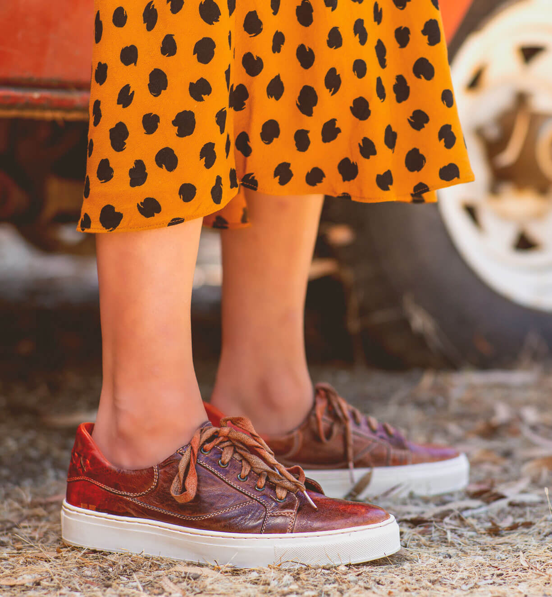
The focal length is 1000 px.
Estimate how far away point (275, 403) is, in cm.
95.5
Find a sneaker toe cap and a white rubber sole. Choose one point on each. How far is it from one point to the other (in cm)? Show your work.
Sneaker toe cap: pixel (336, 514), depth ≈ 79.3 cm
White rubber sole: pixel (226, 543), depth ≈ 78.4 cm
Difference in the image plane ≈ 9.0 cm
Depth difference = 79.3 - 78.4 = 0.9 cm
Distance = sqrt(difference in the image plane^2 + depth difference^2) = sqrt(9.0^2 + 0.9^2) = 9.0 cm
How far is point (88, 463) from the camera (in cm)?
82.1
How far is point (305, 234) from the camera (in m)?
0.971
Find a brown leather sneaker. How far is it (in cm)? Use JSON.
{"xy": [216, 506], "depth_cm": 79.0}
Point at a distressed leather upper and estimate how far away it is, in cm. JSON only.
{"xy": [209, 497], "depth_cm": 79.2}
